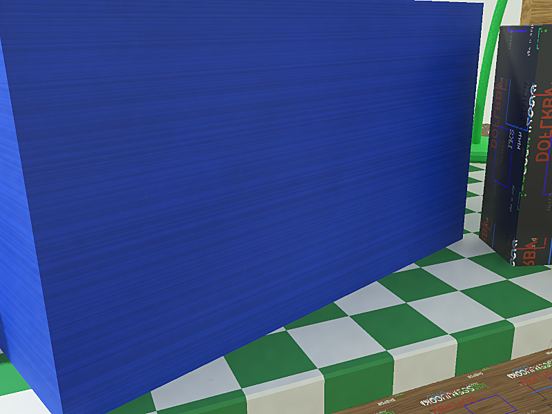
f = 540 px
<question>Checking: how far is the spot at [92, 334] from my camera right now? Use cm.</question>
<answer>28.5 cm</answer>
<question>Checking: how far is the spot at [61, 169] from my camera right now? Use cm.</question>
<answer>25.6 cm</answer>
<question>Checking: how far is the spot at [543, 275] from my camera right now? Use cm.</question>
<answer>45.7 cm</answer>
